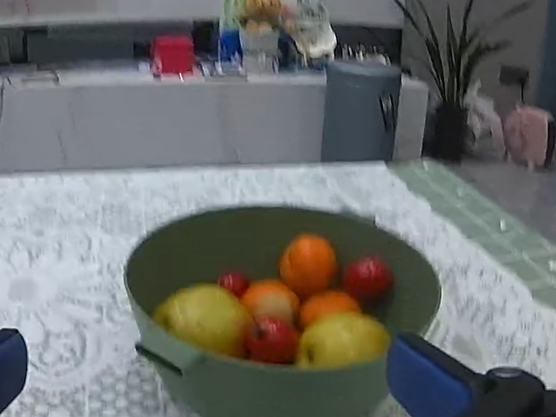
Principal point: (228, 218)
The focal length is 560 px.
Report the vector from the camera to the apple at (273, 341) as three numbers in cm, with axes x forward, y left, z up.
Answer:
(31.7, -3.7, -8.1)
